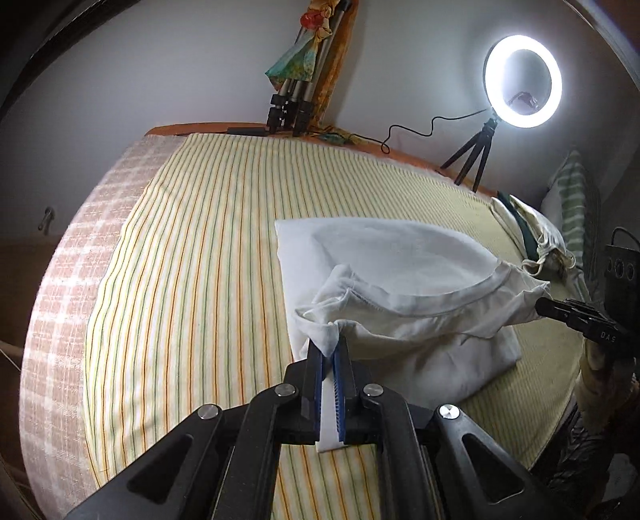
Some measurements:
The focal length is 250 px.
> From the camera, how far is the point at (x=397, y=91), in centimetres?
38.2 centimetres
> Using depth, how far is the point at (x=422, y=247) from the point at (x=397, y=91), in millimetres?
382 millimetres
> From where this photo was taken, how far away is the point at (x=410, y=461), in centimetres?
4.5 centimetres
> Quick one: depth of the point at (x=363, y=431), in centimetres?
6.3 centimetres
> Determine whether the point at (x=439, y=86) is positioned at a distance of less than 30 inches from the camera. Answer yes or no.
Yes
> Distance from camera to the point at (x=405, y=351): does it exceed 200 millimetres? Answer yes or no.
No
